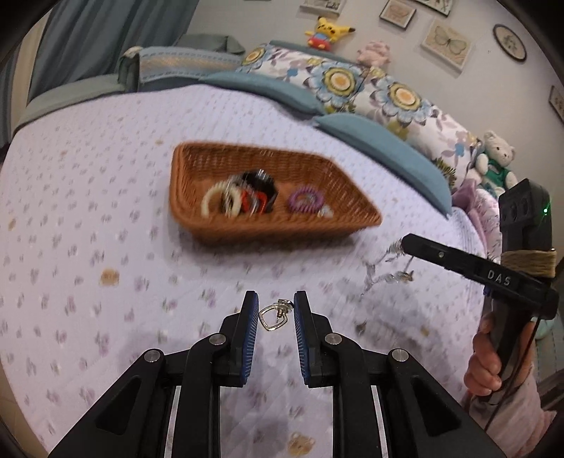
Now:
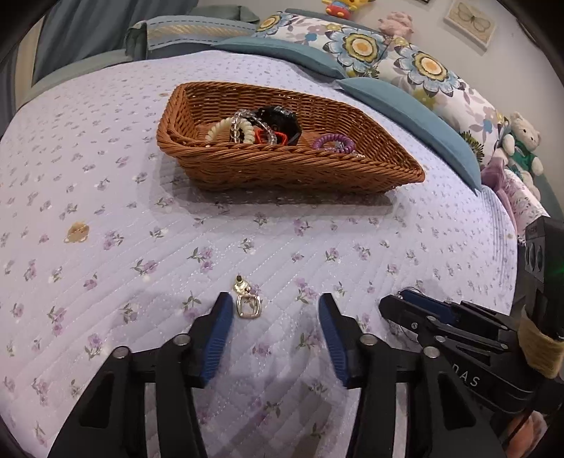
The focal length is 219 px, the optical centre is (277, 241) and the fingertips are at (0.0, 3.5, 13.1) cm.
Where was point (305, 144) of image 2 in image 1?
[280, 205]
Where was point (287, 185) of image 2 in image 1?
[266, 239]
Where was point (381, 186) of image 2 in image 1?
[345, 232]
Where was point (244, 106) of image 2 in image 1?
[231, 166]
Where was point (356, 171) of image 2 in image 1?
[318, 229]
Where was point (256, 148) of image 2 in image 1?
[244, 220]
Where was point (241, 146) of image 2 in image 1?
[232, 218]
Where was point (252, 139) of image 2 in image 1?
[239, 205]
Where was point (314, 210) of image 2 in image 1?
[288, 256]
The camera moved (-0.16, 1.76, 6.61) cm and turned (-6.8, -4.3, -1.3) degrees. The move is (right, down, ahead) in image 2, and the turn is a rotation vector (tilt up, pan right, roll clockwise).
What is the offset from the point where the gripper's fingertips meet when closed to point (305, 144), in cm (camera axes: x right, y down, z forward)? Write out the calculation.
Same point in image 1: (280, 205)
Lens distortion: too large to triangulate
Depth ≈ 26.1 cm
Right of the camera ≈ 3.5 cm
Down from the camera ≈ -12.4 cm
From the fingertips = (right, down, depth) - fingertips = (3.5, -12.4, 26.1) - (0.0, 3.5, 13.1) = (3.5, -15.9, 13.0) cm
Would the fingertips close on that exact spot? no
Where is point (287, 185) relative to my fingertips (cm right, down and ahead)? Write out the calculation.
Same point in image 1: (266, 239)
Lens distortion: small
Corrected for the turn = (266, 239) rotated by (6.8, 4.3, 1.3) degrees = (283, 213)
Disparity in y = 213 - 185 = 28 px
Pixels from centre = 213 - 241 = -28 px
Depth = (focal length × move down - pixels from centre × move ahead) / disparity = (219 × 1.76 - (-28) × 6.61) / 28 = (385.44 - (-185.08)) / 28 = 570.52 / 28 = 20.4 cm
Right of the camera = (x - centre x) × depth / focal length = (287 - 277) × 20.4 / 219 = 0.9 cm
Down from the camera = (y - centre y) × depth / focal length = (185 - 241) × 20.4 / 219 = -5.2 cm
From the fingertips = (right, down, depth) - fingertips = (0.9, -5.2, 20.4) - (0.0, 3.5, 13.1) = (0.9, -8.7, 7.3) cm
Would the fingertips close on that exact spot? no
